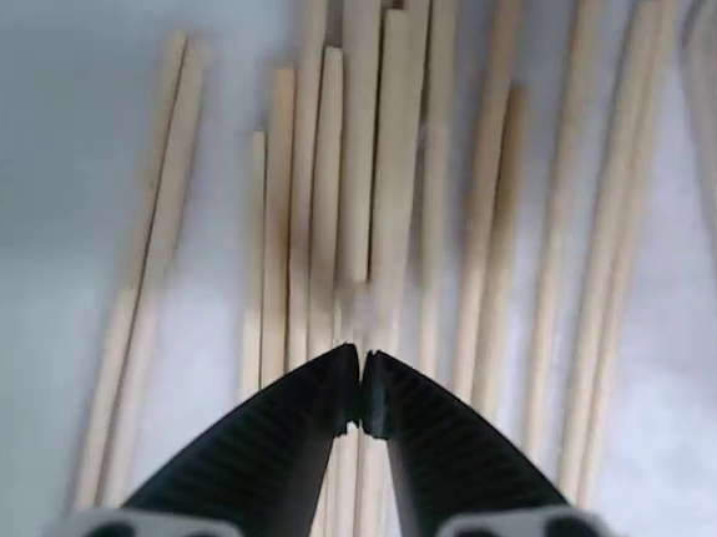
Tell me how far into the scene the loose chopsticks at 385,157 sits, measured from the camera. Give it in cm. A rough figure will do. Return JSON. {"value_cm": 13}
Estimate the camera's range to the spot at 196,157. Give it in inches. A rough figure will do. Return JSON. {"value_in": 5}
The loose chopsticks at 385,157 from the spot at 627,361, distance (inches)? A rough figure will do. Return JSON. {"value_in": 3}
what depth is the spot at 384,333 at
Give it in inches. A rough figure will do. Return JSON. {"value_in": 6}
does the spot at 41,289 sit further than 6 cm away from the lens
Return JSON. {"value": true}
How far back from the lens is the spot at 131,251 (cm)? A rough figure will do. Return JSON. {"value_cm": 14}
